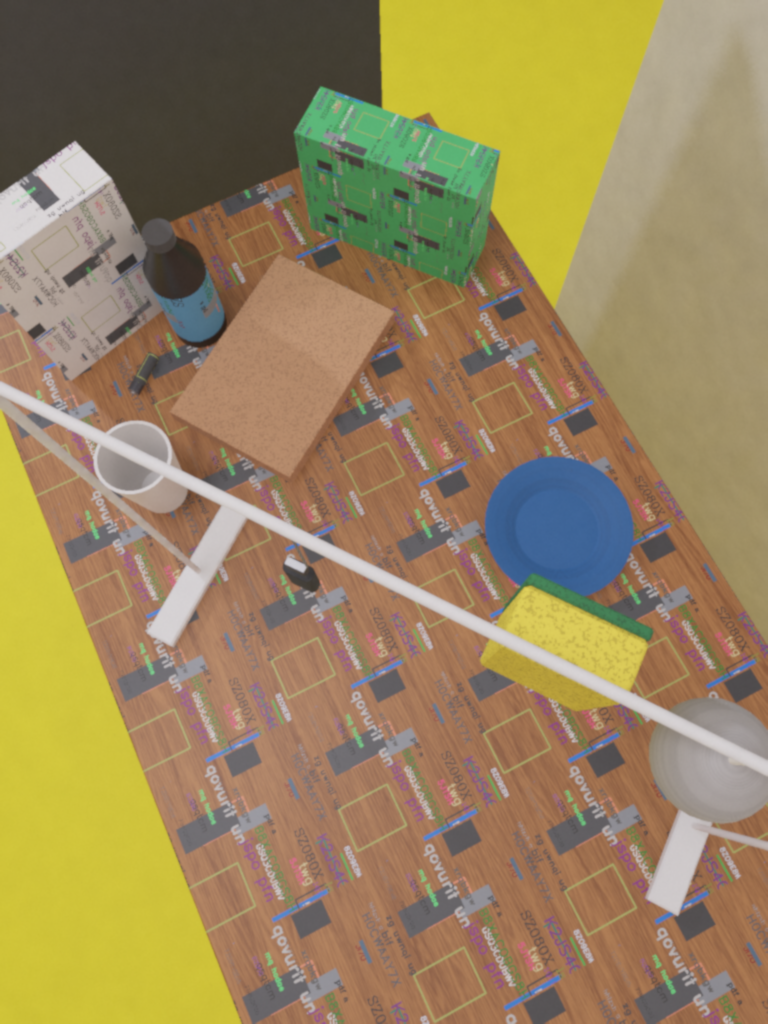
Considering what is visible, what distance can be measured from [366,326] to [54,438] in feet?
1.223

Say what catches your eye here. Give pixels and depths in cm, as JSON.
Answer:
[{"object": "box", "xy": [72, 261], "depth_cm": 77.7}, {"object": "bottle", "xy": [182, 285], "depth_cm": 80.4}]

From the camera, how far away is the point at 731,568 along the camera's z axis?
1567 mm

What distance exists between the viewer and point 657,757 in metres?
0.371

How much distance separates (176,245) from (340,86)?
500mm

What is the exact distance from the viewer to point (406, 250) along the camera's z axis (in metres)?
0.917

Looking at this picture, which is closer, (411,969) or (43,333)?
(411,969)

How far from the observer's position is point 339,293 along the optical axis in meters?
0.912

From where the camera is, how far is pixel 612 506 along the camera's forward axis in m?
0.846

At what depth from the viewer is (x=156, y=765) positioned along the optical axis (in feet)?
2.603

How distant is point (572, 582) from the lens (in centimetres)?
82.5

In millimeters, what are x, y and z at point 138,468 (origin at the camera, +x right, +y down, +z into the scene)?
(-263, -47, 854)

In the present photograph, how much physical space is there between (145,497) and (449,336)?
0.388m

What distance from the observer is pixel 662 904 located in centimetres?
73.9

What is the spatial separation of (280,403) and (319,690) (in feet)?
1.022

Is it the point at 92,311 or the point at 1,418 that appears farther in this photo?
the point at 1,418

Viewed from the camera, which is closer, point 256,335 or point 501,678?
point 501,678

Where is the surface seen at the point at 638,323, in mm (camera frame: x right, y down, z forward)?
(472, -350, 1476)
